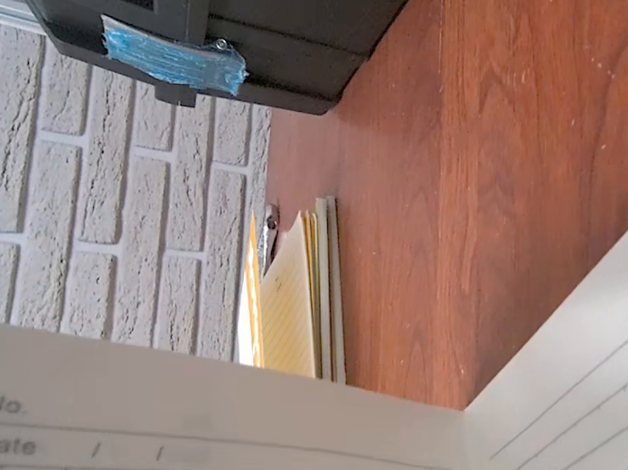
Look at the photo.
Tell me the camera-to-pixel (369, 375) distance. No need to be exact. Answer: Its depth is about 29 cm.
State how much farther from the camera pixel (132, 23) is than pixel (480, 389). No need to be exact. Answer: Roughly 16 cm farther from the camera.
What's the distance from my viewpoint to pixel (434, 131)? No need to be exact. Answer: 25 cm from the camera.
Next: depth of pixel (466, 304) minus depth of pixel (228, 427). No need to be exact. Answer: About 5 cm.
